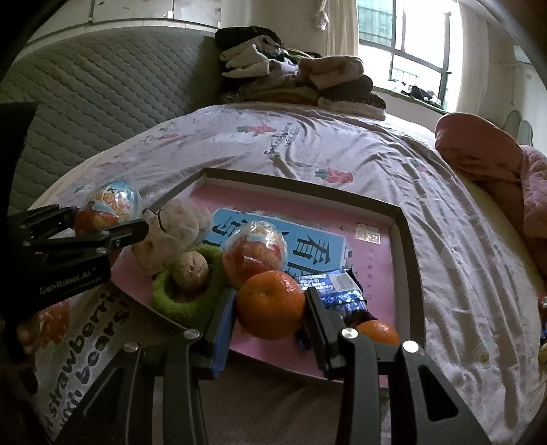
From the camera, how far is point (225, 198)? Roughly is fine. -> 0.29 m
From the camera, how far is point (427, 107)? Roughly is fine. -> 1.66 m
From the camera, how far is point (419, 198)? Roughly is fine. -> 0.31 m
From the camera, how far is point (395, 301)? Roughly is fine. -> 0.17 m
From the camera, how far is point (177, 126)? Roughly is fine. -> 0.59 m
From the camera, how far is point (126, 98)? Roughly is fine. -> 0.54 m
